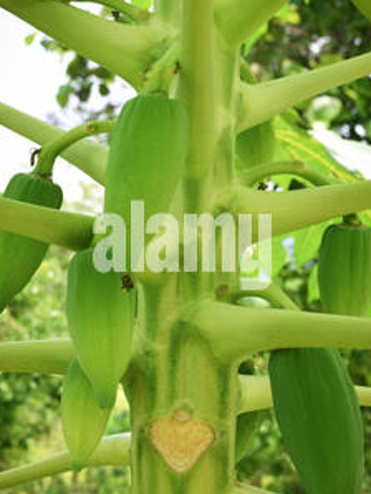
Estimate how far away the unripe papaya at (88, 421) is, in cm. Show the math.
Opposite edges: (76, 362), (76, 467)
True span ≈ 8.8 cm
Span in pixels = 467 − 362 = 105 px
Focal length ≈ 780 px
Distance from the camera = focal length × true span ÷ span in pixels = 780 × 8.8 ÷ 105 = 65.4 cm
